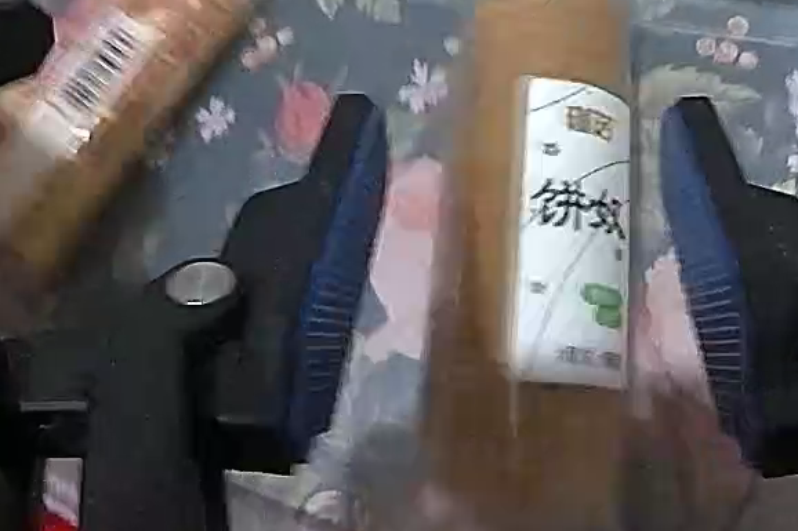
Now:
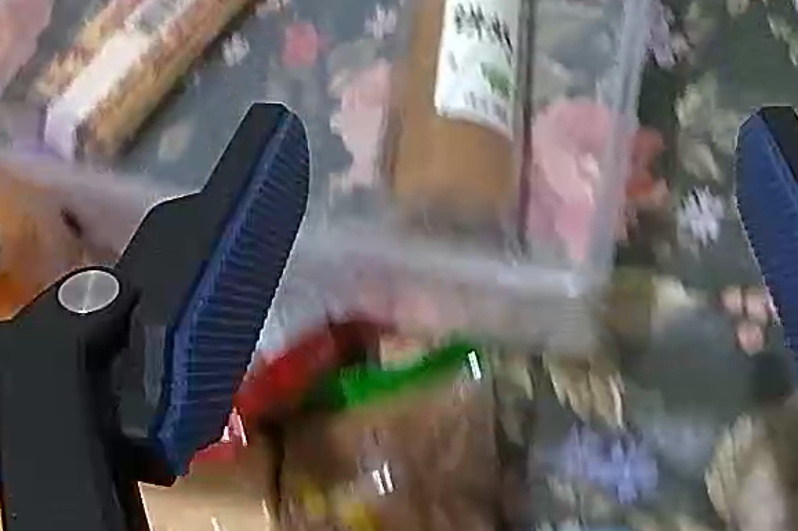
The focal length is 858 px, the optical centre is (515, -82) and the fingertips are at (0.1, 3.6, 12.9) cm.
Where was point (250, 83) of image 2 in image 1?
[234, 172]
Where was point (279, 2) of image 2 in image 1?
[274, 42]
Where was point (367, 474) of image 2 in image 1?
out of view
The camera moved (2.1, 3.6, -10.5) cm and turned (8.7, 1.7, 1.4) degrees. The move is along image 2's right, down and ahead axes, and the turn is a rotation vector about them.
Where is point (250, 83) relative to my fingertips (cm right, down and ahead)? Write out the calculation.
Match in image 1: (234, 172)
Lens distortion: significant, but it mostly cancels in the depth
Without the rotation = (234, 172) rotated by (-8.7, -1.7, -1.4) degrees = (196, 333)
Disparity in y = 333 - 83 = 250 px
Pixels from centre = 333 - (-82) = 415 px
Depth = (focal length * move down - pixels from centre * move ahead) / disparity = (858 * 3.6 - 415 * (-10.5)) / 250 = (3088.8 - (-4357.5)) / 250 = 7446.3 / 250 = 29.8 cm
Right of the camera ~ -9.6 cm
Down from the camera ~ 6.0 cm
Offset = (right, down, depth) - fingertips = (-9.6, 6.0, 29.8) - (0.1, 3.6, 12.9) = (-9.7, 2.4, 16.9) cm
If I closed now, would that point be between the fingertips? no
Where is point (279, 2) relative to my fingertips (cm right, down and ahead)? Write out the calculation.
Match in image 1: (274, 42)
Lens distortion: small
Without the rotation = (274, 42) rotated by (-8.7, -1.7, -1.4) degrees = (242, 187)
Disparity in y = 187 - 2 = 185 px
Pixels from centre = 187 - (-82) = 269 px
Depth = (focal length * move down - pixels from centre * move ahead) / disparity = (858 * 3.6 - 269 * (-10.5)) / 185 = (3088.8 - (-2824.5)) / 185 = 5913.3 / 185 = 32.0 cm
Right of the camera ~ -9.0 cm
Down from the camera ~ 3.2 cm
Offset = (right, down, depth) - fingertips = (-9.0, 3.2, 32.0) - (0.1, 3.6, 12.9) = (-9.1, -0.4, 19.1) cm
If I closed now, would that point be between the fingertips? no
